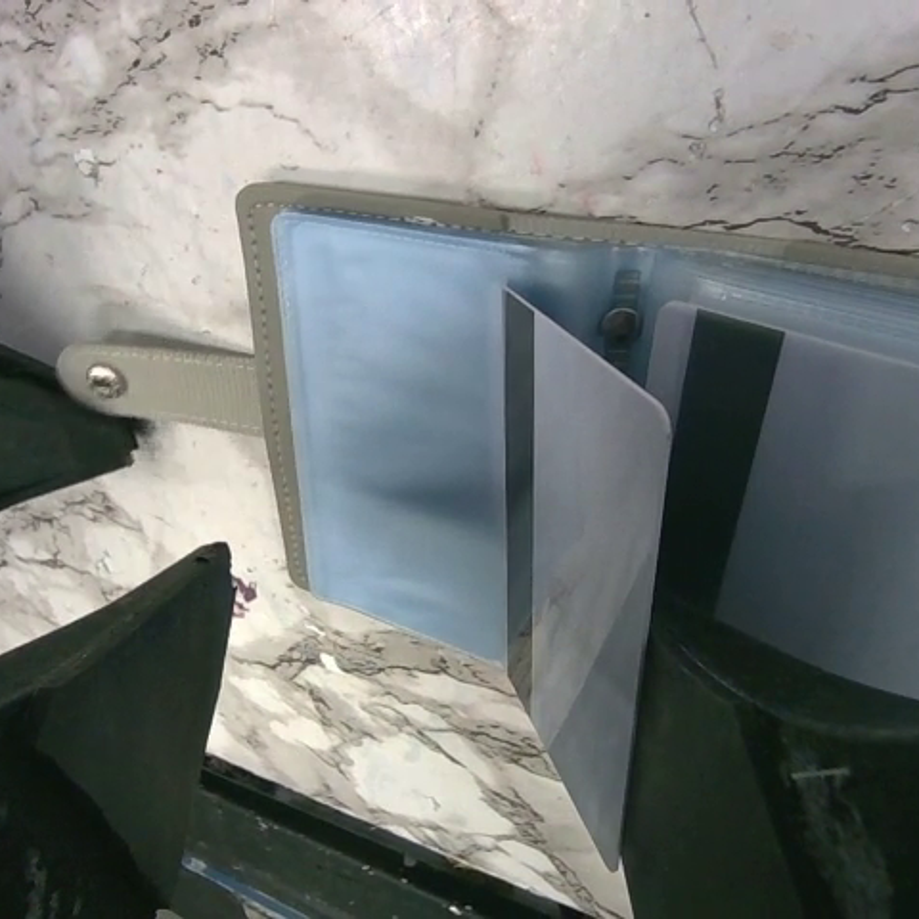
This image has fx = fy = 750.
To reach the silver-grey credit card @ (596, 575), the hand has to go right.
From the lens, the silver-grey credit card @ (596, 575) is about 108 millimetres away.
